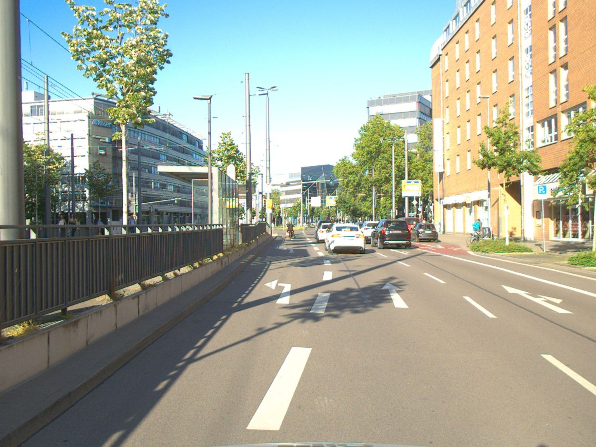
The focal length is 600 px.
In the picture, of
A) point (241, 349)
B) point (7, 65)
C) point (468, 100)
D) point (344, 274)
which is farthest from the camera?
point (468, 100)

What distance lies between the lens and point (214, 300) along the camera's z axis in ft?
38.7

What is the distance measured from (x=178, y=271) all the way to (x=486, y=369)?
7.08 meters

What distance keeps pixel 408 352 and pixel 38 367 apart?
161 inches

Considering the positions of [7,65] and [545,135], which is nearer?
[7,65]

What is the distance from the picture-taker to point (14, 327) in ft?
17.2

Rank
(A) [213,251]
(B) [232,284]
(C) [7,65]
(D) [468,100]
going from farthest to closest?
(D) [468,100] > (A) [213,251] > (B) [232,284] > (C) [7,65]

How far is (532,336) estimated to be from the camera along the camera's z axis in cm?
847

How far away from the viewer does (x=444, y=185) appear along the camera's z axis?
68.1 meters

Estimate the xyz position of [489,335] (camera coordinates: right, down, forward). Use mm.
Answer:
(2732, 1518, 8624)

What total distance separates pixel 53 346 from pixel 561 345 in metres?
6.21

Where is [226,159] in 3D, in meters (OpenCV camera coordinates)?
(-3.77, -3.18, 31.55)

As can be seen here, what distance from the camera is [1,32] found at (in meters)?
5.70

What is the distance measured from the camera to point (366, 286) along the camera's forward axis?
14.8 meters

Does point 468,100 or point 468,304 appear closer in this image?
point 468,304

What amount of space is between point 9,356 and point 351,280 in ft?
39.3

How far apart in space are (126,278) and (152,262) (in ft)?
4.42

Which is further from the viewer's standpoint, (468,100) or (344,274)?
(468,100)

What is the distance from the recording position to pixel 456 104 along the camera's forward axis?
205ft

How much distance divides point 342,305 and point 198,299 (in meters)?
2.68

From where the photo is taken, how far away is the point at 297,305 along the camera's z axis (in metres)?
11.2

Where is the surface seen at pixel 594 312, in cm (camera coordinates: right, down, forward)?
(538, 153, 1096)

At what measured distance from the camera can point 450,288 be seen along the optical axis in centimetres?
1455
